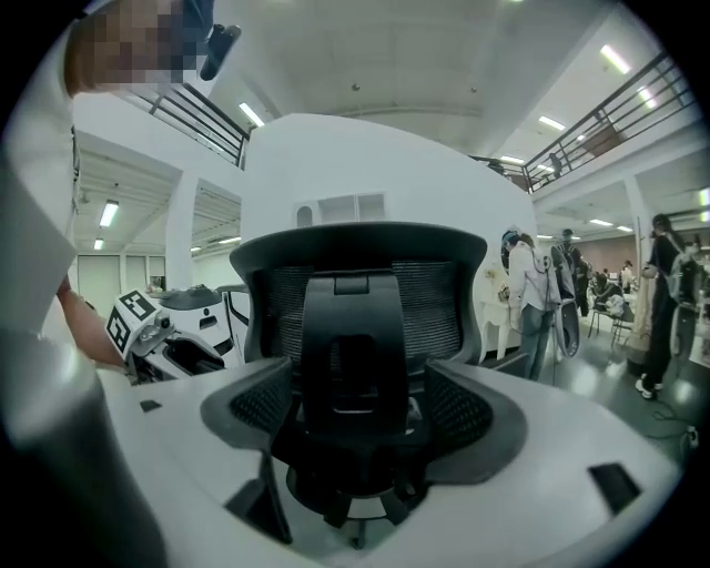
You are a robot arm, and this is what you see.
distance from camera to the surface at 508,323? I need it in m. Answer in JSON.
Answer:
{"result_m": 1.225}
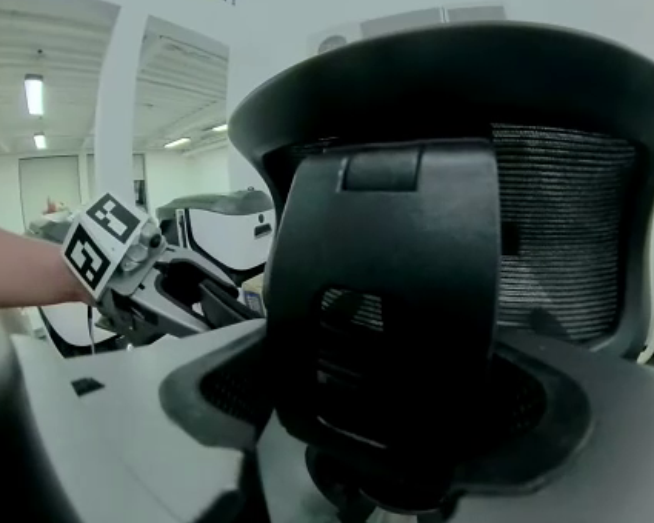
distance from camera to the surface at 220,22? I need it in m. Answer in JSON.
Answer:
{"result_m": 1.291}
